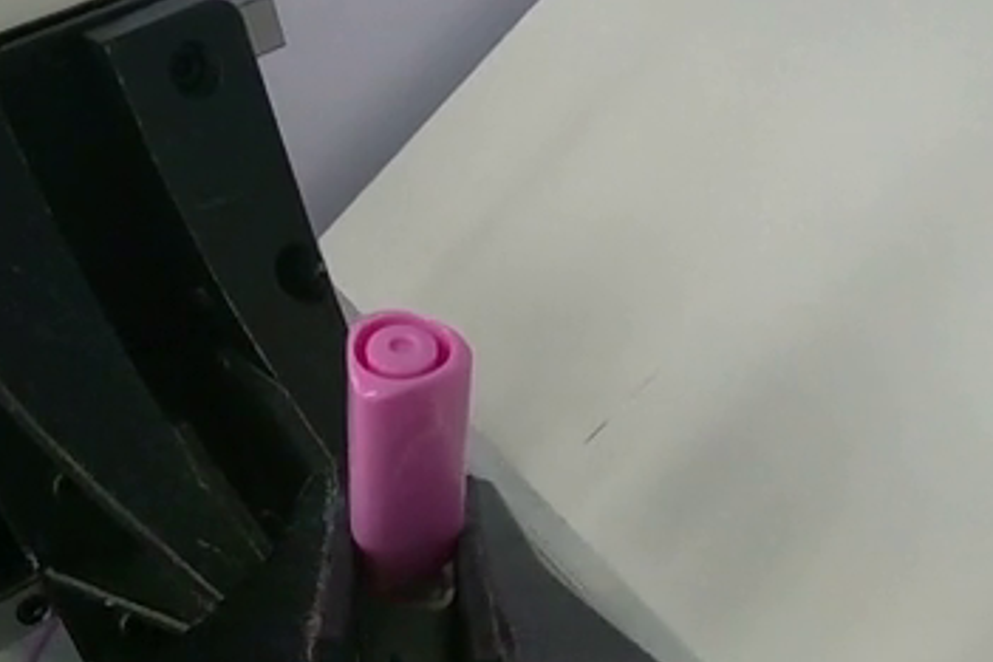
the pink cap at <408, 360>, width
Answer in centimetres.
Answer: 1.2cm
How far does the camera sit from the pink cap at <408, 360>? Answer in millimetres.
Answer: 104mm
